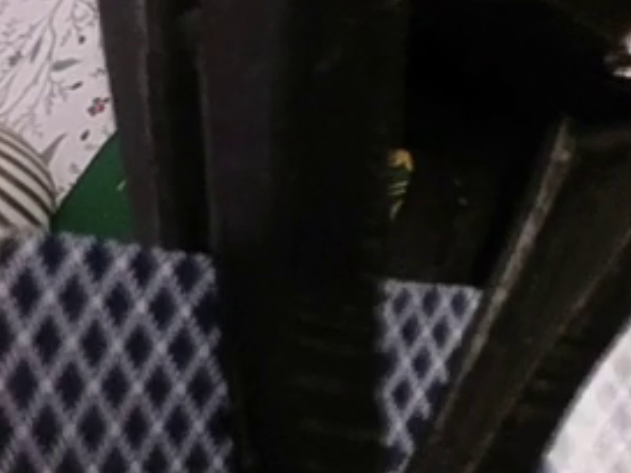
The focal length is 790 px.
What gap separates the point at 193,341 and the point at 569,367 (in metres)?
0.04

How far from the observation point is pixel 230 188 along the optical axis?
6.3 centimetres

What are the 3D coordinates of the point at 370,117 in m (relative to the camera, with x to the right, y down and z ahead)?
(0.004, -0.009, 0.060)

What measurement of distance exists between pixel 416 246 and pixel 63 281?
4.6 cm

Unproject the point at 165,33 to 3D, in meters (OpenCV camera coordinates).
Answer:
(-0.016, -0.021, 0.079)

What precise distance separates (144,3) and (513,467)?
60mm

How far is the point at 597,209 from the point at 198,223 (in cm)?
4.0

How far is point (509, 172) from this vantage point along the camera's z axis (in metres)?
0.09

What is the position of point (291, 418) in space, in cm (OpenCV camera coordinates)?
(-0.2, 1.5, 6.4)

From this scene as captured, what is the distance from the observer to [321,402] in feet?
0.21

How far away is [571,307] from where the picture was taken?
0.07 meters

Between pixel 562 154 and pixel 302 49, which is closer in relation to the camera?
pixel 302 49

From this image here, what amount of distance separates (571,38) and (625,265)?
0.080 ft

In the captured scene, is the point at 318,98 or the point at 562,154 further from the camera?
the point at 562,154

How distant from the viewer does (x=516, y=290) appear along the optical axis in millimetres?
78

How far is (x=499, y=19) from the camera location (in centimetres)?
6.6

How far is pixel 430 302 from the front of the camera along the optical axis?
0.08 m

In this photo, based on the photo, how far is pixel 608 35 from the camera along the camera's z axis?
0.07 metres

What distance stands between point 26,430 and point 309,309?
0.03 metres

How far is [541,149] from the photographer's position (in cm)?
8.3
